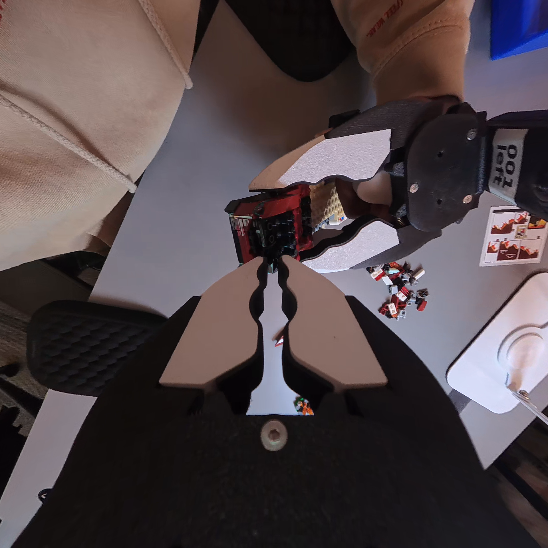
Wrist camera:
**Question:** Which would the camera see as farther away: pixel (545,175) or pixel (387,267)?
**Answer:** Pixel (387,267).

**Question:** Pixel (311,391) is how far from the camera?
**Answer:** 7.0 cm.

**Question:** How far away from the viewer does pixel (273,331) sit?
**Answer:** 32.9 cm.

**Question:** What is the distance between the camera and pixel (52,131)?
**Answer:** 14.8 cm.

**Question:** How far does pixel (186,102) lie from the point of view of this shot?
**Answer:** 24.7 cm.

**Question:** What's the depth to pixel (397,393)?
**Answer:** 6.1 cm.

